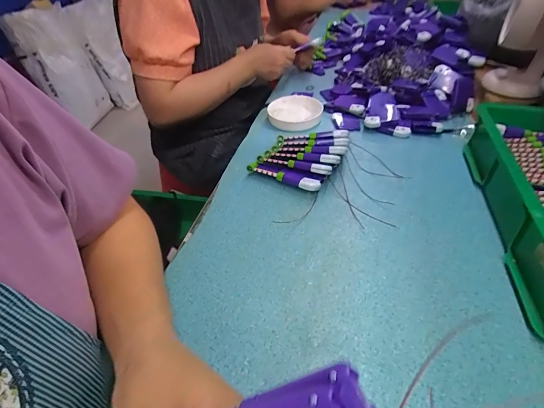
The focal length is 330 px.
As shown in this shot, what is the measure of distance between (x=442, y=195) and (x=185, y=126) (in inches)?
25.06

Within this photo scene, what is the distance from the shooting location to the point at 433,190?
506 mm

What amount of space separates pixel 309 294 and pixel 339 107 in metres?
0.469

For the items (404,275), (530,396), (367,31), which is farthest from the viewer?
(367,31)

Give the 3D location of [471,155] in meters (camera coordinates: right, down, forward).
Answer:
(0.345, -0.083, 0.574)

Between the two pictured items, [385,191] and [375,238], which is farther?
[385,191]

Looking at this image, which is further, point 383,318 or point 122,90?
point 122,90

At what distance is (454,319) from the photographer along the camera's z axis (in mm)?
343

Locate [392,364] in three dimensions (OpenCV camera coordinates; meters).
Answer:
(0.112, 0.149, 0.309)

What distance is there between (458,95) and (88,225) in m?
0.747

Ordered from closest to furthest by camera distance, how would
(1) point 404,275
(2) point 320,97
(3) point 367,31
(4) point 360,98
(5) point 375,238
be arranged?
(1) point 404,275 → (5) point 375,238 → (4) point 360,98 → (2) point 320,97 → (3) point 367,31

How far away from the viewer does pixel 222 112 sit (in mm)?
863

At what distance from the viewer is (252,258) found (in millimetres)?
406

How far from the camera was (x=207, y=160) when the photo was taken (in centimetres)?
84.0

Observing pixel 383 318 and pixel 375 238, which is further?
pixel 375 238

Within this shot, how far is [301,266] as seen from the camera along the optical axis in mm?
394

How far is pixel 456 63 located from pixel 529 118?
10.56 inches

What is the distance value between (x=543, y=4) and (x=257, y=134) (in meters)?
0.479

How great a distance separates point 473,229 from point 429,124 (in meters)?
0.279

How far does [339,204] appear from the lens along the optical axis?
481 millimetres

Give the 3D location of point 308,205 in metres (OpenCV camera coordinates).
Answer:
(0.052, 0.002, 0.478)

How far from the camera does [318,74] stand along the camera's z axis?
899mm

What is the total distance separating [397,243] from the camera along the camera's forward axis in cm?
42.6
